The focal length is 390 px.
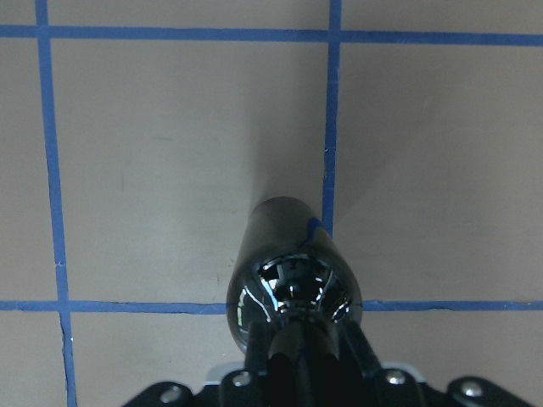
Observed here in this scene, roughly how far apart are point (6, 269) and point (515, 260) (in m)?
0.467

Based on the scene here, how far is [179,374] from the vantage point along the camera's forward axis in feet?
1.235

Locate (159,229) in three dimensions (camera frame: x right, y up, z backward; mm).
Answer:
(-103, -24, -351)

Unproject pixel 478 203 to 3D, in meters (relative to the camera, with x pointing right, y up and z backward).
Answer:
(0.183, -0.001, -0.353)

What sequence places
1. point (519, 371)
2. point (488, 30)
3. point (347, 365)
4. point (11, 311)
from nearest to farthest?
point (347, 365)
point (488, 30)
point (11, 311)
point (519, 371)

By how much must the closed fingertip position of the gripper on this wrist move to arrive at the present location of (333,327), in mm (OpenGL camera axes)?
(12, 7, -3)

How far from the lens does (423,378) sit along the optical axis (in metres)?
0.381

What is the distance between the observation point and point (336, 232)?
0.355 m

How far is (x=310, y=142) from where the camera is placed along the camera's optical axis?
340mm

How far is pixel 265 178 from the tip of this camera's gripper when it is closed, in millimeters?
202

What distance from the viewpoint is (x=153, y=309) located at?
364mm

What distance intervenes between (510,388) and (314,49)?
14.85 inches

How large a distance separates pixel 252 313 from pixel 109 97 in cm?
23.9

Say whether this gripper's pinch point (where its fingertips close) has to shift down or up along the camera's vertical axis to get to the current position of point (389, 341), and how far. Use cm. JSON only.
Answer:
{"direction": "down", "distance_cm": 7.4}

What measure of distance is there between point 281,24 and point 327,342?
0.265 meters

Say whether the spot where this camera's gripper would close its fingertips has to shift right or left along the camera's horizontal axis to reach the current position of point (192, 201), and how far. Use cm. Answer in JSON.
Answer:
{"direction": "left", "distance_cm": 8.5}

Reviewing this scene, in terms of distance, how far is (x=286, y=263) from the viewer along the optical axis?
18.6 centimetres

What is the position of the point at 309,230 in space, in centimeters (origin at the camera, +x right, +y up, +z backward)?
(2.0, -1.6, -23.3)

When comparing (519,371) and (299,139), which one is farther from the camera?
(519,371)

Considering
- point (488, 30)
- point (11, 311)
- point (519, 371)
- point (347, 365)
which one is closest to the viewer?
point (347, 365)

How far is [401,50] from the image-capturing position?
12.90 inches

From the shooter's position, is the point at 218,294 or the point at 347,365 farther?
the point at 218,294

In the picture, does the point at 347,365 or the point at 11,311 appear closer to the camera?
the point at 347,365

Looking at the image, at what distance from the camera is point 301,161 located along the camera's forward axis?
1.124ft

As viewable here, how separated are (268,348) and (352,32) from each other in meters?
0.270

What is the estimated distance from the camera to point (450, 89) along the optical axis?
0.334 m

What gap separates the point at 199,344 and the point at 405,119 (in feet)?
0.911
